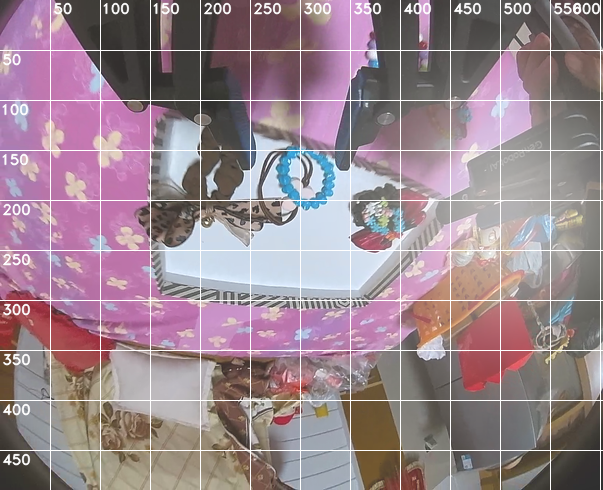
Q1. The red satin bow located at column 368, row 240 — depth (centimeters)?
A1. 28.8

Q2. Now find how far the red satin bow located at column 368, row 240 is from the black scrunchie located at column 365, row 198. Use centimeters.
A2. 7.1

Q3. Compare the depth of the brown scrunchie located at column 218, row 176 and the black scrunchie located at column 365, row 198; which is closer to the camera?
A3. brown scrunchie

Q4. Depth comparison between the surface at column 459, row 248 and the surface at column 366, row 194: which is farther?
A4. surface at column 459, row 248

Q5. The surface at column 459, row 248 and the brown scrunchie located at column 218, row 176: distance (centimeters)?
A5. 41.6

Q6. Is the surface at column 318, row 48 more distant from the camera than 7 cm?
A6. Yes

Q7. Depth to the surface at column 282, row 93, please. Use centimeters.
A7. 16.5

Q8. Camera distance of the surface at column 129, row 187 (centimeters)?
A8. 18.7

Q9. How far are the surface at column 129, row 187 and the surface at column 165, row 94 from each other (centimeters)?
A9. 17.5

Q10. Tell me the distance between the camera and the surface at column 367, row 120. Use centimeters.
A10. 8.0

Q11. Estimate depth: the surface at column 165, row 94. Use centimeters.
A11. 6.4

